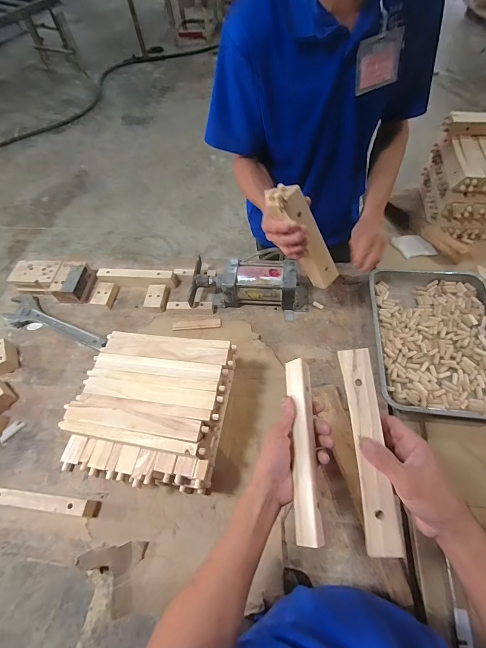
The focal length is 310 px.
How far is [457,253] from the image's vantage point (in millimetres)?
876

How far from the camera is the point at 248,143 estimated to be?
2.327 ft

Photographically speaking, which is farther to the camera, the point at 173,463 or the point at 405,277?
the point at 405,277

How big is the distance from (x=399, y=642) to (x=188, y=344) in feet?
1.63

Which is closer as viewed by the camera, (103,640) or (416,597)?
(416,597)

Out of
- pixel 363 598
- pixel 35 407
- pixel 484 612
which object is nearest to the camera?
pixel 484 612

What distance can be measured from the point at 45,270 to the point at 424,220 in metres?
1.14

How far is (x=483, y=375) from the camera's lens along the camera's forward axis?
2.336 feet

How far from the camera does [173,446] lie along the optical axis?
52.5cm

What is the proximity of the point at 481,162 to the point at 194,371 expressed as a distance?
36.17 inches

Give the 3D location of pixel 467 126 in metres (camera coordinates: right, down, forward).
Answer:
(0.629, -0.553, 0.880)

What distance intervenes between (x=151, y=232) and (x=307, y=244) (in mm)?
1847

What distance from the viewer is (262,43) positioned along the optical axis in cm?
56.3

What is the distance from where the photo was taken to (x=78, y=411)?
1.842 ft

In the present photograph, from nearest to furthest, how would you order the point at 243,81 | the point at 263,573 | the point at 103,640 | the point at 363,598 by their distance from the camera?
the point at 363,598
the point at 263,573
the point at 243,81
the point at 103,640

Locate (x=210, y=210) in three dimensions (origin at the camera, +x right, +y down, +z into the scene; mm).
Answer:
(-236, -826, 2288)

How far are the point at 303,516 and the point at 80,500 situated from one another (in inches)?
17.30

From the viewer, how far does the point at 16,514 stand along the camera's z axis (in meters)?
0.62

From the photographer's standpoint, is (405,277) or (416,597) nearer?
(416,597)

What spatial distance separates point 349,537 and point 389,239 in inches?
31.29

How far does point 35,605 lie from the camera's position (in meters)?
1.19

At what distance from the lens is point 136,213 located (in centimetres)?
228.8

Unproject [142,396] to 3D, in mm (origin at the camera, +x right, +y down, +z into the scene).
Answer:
(-184, 132, 576)
